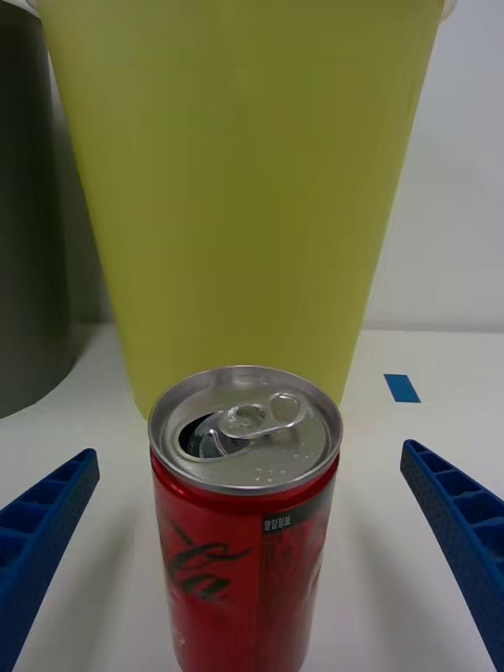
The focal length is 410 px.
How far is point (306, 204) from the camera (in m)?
0.181
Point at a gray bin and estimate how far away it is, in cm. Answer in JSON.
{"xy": [32, 221], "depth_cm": 24.8}
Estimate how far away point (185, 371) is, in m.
0.227
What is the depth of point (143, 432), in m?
0.264
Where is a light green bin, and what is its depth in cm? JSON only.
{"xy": [242, 189], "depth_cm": 17.2}
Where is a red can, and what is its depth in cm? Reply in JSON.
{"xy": [244, 521], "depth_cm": 9.3}
